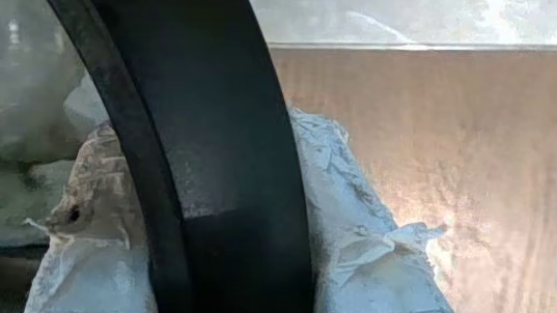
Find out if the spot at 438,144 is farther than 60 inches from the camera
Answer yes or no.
No.
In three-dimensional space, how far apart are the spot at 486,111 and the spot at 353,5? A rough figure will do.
In the real scene, the spot at 486,111 and the spot at 353,5 are separated by 7 inches, point to point.
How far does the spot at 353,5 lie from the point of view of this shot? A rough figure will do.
Along the camera's viewing axis, the spot at 353,5 is 27 inches out.
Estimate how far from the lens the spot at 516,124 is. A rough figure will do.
The camera depth at the spot at 516,124 is 29 inches.
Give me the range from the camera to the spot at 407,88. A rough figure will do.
The camera depth at the spot at 407,88 is 28 inches.
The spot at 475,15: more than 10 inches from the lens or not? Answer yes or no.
Yes.
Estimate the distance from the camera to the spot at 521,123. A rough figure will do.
The range from the camera to the spot at 521,123 is 29 inches.
